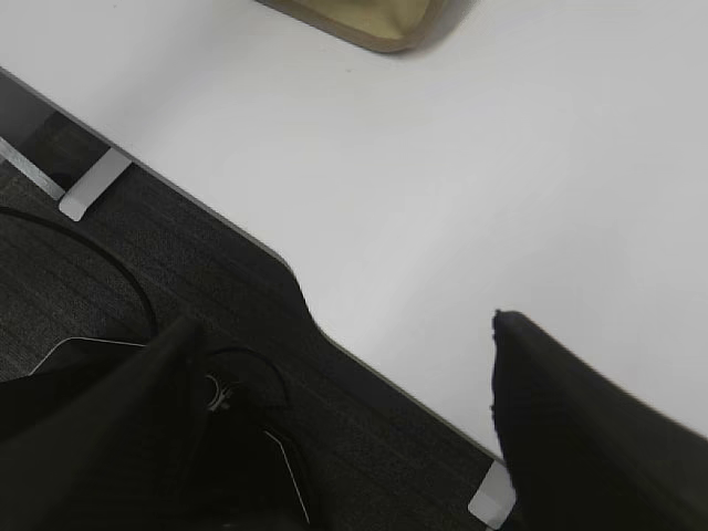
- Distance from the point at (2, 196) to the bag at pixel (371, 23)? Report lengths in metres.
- 1.019 metres
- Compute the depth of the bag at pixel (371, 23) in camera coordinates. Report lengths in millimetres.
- 376 millimetres
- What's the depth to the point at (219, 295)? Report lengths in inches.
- 39.6 inches
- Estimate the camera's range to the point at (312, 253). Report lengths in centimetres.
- 33.1 centimetres
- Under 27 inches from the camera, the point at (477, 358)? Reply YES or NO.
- YES
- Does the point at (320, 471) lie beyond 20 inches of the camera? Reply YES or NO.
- YES
